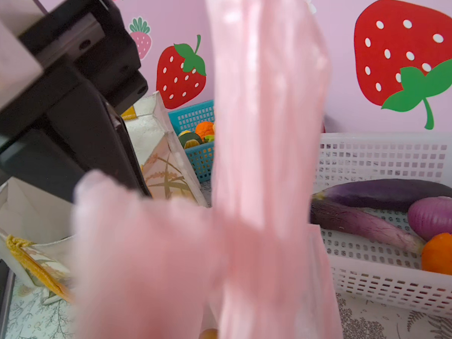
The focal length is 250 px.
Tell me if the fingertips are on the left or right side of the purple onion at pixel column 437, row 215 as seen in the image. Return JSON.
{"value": "left"}

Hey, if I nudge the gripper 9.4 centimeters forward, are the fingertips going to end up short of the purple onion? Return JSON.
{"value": true}

